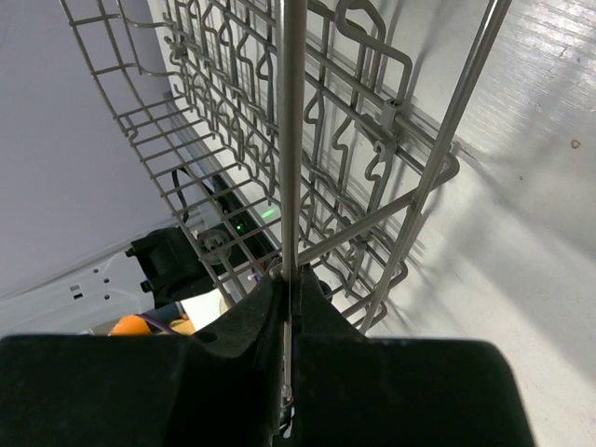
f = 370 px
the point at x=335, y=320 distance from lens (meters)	0.084
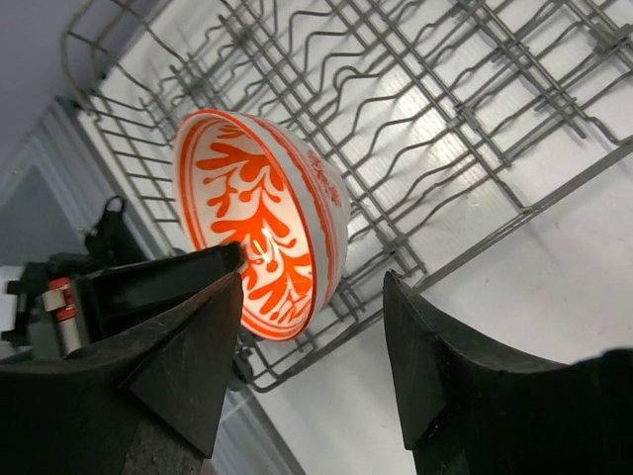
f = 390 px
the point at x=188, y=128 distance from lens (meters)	0.186
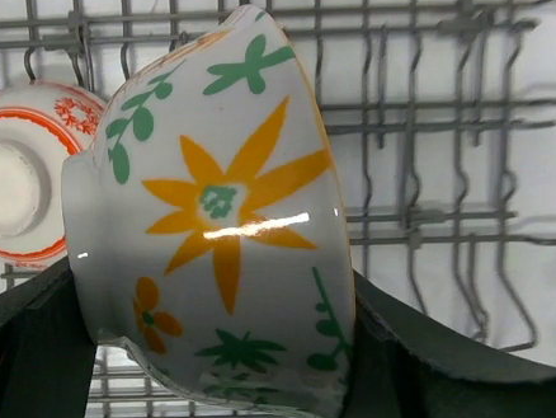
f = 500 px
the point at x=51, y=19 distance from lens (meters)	0.285
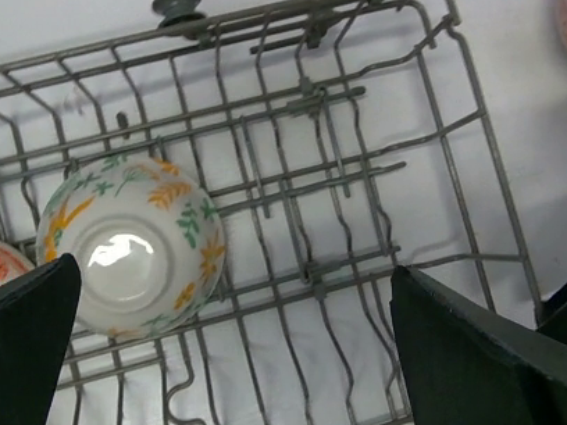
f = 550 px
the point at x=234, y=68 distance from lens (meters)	0.386
